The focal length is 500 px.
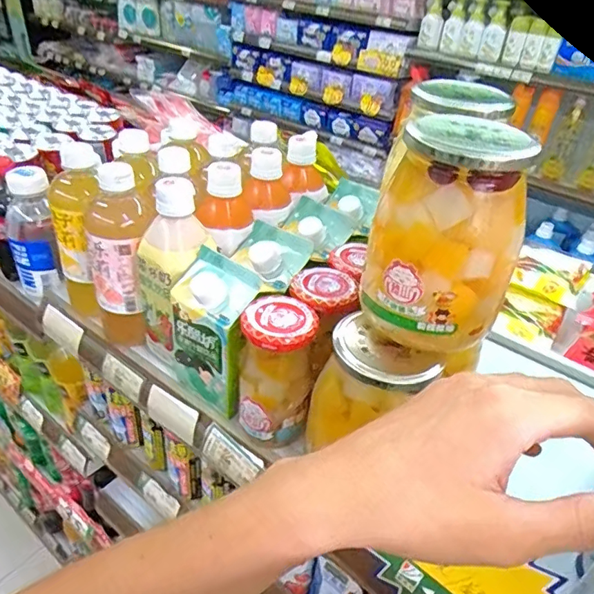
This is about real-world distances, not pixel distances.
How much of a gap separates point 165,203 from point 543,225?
1.88 meters

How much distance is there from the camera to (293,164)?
55.4cm

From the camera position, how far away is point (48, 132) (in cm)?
74.1

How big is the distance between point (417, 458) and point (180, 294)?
0.27m

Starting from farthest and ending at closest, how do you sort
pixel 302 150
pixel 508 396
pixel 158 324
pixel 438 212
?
pixel 302 150 > pixel 158 324 > pixel 438 212 > pixel 508 396

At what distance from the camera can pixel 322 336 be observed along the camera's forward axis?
39.0cm

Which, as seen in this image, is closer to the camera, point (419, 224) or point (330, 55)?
point (419, 224)

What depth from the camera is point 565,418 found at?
212 millimetres

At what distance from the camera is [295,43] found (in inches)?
85.25

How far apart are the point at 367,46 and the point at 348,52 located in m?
0.09

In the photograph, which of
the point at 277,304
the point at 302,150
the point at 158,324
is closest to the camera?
the point at 277,304

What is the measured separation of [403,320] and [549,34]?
1.72m

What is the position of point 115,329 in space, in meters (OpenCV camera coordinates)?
(-0.189, 0.034, 0.523)

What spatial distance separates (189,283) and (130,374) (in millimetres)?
162

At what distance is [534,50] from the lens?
1654 millimetres

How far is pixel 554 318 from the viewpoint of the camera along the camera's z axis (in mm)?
657

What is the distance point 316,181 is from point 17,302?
1.434 ft

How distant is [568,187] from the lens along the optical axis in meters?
1.82

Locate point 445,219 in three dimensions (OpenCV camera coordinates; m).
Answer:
(0.088, -0.046, 0.295)

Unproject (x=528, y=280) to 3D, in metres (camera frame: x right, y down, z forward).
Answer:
(0.318, -0.023, 0.689)

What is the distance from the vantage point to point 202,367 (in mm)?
438

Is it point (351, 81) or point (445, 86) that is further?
point (351, 81)

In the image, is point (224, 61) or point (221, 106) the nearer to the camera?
point (224, 61)
